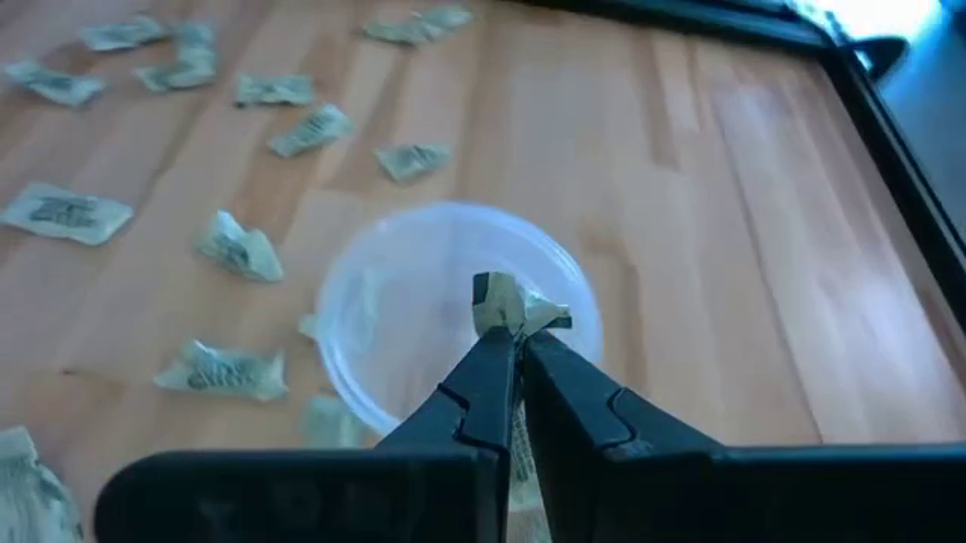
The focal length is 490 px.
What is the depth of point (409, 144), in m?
0.351
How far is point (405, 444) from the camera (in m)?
0.059
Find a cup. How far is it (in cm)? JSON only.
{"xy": [452, 326], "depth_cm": 26.3}
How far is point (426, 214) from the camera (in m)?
0.211
